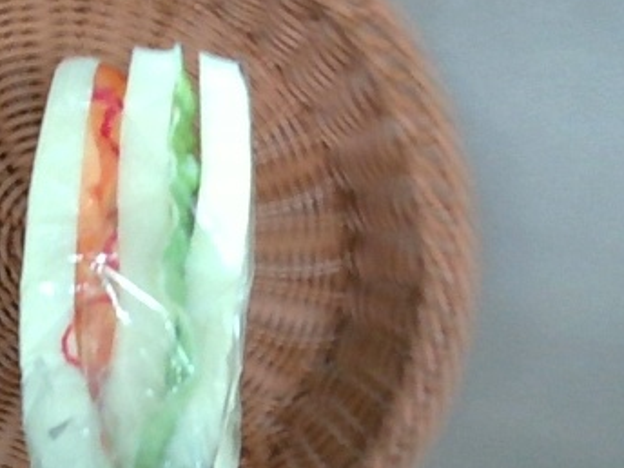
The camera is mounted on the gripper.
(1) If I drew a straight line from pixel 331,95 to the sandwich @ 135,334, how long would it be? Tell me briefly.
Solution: That's roughly 14.9 centimeters.
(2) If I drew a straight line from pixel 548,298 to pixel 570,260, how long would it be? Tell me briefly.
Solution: That's roughly 1.8 centimeters.
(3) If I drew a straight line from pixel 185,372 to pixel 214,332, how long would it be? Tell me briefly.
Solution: That's roughly 0.9 centimeters.
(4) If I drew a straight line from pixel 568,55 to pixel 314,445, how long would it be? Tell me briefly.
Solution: That's roughly 18.2 centimeters.
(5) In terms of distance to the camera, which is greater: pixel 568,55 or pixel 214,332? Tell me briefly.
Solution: Pixel 568,55 sits farther back.
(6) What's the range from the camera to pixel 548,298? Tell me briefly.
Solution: 30.8 centimeters, roughly.
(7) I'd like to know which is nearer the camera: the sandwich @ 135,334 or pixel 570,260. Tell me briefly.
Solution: Looks like the sandwich @ 135,334.
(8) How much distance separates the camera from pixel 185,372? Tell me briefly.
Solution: It's roughly 12.8 centimeters from the lens.
